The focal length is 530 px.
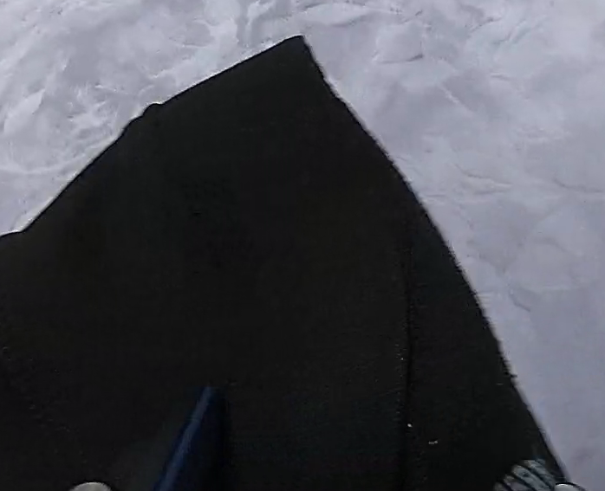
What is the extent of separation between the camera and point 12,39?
252mm

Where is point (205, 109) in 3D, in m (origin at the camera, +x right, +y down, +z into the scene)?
(-0.040, -0.056, 0.214)

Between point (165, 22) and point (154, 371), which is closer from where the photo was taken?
point (154, 371)

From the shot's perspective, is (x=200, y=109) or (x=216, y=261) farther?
(x=200, y=109)

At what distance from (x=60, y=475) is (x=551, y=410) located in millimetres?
163

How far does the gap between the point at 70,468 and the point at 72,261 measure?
0.228 ft

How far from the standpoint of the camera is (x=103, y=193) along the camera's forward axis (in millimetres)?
189

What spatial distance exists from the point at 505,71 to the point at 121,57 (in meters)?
0.180

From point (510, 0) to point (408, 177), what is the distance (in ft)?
0.414

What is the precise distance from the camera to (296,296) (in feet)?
0.529

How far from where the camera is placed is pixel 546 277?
0.609ft

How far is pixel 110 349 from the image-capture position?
0.509 ft

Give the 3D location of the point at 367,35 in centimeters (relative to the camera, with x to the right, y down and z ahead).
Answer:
(2.9, -9.7, 23.2)

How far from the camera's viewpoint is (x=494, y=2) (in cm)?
24.1

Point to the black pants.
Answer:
(236, 271)

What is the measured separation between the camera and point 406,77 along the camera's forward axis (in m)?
0.222

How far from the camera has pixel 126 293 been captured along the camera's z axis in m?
0.164

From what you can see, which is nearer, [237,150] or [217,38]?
[237,150]
